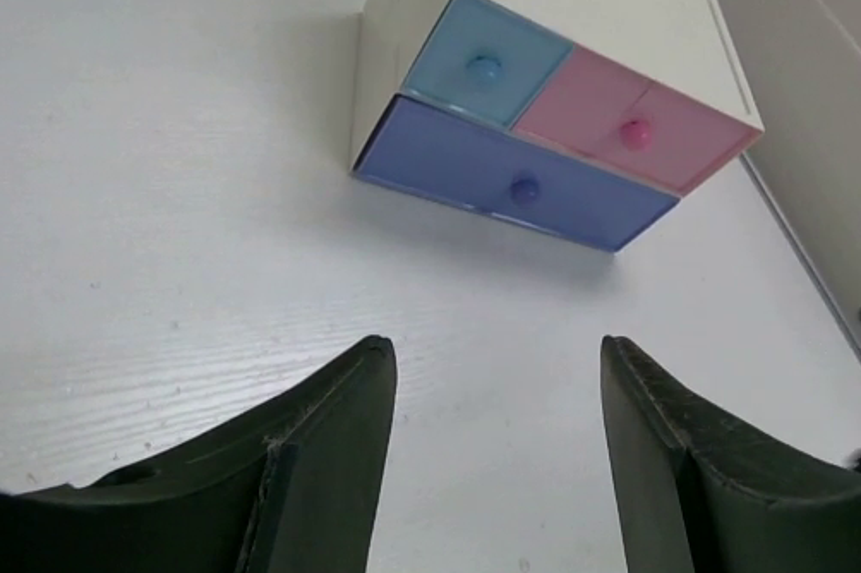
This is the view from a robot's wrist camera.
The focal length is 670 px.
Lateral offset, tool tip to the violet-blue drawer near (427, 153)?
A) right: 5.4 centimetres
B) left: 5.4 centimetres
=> B)
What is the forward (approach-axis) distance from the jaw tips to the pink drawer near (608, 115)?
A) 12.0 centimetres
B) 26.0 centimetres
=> B)
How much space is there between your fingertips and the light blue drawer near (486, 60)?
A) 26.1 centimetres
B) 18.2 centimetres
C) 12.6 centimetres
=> A)
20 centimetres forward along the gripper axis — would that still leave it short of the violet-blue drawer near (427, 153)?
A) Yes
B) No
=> A)
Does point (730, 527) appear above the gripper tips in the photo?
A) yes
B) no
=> B)
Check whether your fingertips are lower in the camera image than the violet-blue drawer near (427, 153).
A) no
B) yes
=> B)
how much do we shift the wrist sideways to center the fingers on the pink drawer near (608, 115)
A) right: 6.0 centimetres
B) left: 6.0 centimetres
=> A)
